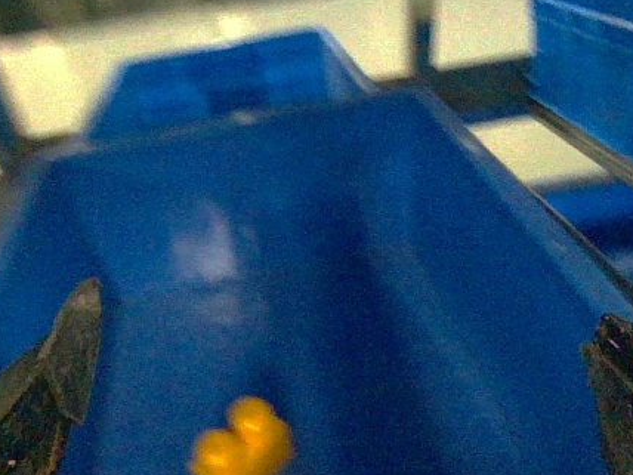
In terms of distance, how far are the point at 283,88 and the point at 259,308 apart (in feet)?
1.60

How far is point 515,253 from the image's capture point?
0.36m

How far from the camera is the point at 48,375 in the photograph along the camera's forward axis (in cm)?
8.2

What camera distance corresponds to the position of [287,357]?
51.8 centimetres

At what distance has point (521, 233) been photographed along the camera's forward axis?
0.35 meters

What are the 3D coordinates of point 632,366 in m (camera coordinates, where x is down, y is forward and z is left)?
(0.019, 0.093, -0.047)

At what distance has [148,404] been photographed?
494 millimetres

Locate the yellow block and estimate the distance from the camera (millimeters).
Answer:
(240, 452), 384 millimeters

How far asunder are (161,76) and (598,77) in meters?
0.64

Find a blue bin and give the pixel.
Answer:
(447, 259)

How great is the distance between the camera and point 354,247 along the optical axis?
60.7 centimetres

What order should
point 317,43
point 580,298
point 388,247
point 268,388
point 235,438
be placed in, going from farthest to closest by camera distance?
point 317,43 → point 388,247 → point 268,388 → point 235,438 → point 580,298

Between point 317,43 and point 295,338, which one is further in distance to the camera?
point 317,43

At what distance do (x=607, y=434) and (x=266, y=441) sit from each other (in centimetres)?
31.9

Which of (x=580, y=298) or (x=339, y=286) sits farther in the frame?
(x=339, y=286)

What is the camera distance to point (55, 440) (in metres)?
0.09

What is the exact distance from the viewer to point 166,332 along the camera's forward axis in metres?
0.56

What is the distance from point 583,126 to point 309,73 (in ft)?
1.36

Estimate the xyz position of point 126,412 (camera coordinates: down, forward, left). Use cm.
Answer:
(14.5, 48.9, 15.8)
